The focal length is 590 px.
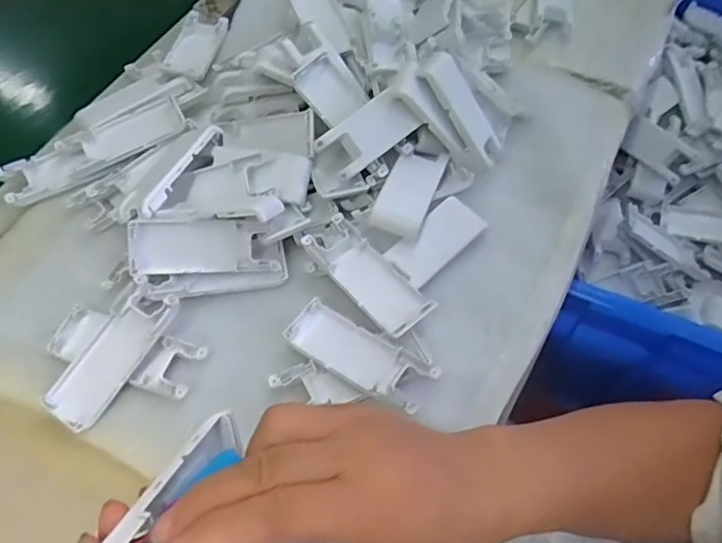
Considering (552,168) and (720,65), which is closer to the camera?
(552,168)

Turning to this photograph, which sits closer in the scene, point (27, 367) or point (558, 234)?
point (27, 367)

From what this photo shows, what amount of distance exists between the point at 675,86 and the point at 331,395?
60.6 centimetres

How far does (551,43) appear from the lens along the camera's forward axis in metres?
0.620

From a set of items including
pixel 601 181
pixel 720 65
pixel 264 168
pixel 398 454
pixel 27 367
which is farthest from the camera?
pixel 720 65

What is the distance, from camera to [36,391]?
16.20 inches

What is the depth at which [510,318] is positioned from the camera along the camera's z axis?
1.428ft

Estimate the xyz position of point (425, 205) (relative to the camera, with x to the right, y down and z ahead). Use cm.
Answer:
(4.9, -5.0, 45.4)

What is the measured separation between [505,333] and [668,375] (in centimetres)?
20.4

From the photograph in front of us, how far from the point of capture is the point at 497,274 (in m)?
0.455

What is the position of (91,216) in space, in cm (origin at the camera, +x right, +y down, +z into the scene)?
(-21.7, -4.5, 47.7)

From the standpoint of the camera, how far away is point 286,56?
488 mm

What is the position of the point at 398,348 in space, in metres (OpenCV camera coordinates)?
(0.025, 0.052, 0.405)

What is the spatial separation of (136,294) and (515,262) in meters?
0.283

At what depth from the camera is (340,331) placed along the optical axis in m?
0.418

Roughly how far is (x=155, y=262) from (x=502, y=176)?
0.941 ft

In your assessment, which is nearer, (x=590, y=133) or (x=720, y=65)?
(x=590, y=133)

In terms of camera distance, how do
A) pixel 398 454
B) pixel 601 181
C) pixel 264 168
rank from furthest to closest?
pixel 601 181
pixel 264 168
pixel 398 454

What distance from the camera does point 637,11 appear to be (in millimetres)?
683

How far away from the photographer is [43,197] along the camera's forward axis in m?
0.483

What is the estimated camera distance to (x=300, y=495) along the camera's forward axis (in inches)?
8.81

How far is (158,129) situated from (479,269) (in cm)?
29.0

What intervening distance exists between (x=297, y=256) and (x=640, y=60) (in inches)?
19.18
